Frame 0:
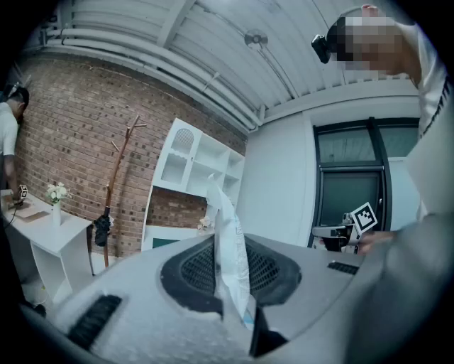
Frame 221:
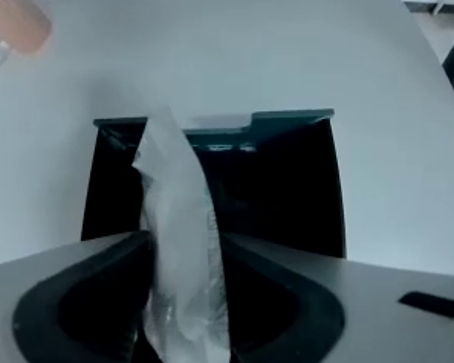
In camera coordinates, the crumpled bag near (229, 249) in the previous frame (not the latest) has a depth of 0.1 metres.
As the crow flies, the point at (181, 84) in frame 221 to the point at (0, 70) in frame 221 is 0.2 metres.
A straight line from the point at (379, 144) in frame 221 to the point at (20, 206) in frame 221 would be 0.3 metres long.
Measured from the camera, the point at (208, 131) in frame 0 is 1.5 metres away.
